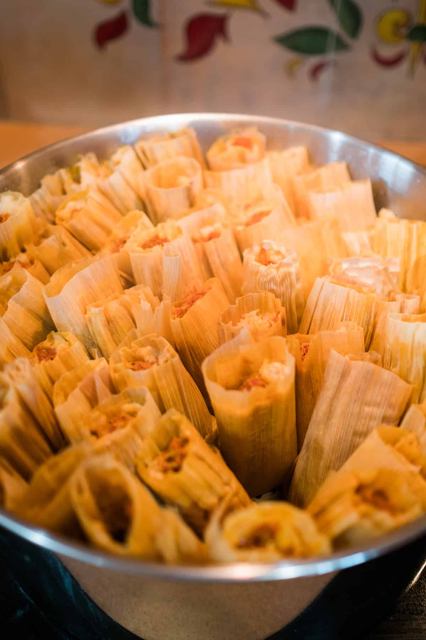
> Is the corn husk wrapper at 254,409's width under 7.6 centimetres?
yes
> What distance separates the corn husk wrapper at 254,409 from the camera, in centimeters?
52.0 centimetres
